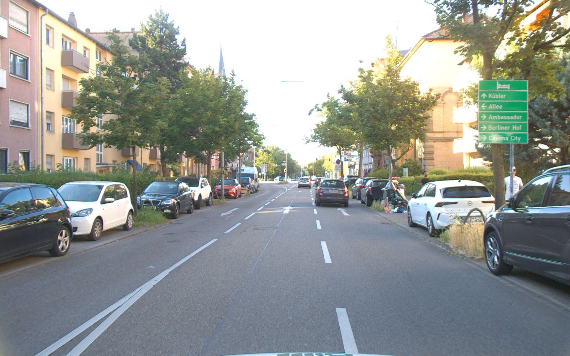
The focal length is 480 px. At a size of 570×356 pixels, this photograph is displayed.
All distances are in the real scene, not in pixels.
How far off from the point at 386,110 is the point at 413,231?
9.51 m

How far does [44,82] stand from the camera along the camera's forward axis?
103 feet

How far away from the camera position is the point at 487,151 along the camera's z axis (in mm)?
18951

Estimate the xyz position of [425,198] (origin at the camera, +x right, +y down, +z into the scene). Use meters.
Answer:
(3.89, 0.62, 13.76)

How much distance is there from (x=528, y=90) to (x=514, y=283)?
208 inches

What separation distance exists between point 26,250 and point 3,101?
886 inches

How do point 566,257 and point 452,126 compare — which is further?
point 452,126

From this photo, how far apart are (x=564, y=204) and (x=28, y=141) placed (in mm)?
30789

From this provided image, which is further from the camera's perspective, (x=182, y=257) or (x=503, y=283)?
(x=182, y=257)

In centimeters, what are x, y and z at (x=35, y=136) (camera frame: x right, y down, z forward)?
(-1623, -234, 3061)

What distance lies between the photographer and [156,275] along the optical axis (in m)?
7.76

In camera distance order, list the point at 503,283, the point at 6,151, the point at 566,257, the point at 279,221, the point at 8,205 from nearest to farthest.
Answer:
1. the point at 566,257
2. the point at 503,283
3. the point at 8,205
4. the point at 279,221
5. the point at 6,151

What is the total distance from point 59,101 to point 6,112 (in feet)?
19.3

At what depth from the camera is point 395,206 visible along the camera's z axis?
22.3 meters

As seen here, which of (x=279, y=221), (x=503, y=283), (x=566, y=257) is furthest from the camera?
(x=279, y=221)

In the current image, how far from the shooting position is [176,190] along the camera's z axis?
816 inches

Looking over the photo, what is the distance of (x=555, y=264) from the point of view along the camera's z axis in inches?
243

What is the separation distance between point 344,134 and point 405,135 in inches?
1084

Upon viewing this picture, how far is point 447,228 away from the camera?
11776 millimetres

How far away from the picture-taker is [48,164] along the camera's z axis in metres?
32.3

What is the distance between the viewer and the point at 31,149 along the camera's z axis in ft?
98.6

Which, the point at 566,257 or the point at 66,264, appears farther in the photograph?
the point at 66,264

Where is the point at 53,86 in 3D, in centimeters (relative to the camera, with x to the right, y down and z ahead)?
(-1615, -575, 3277)
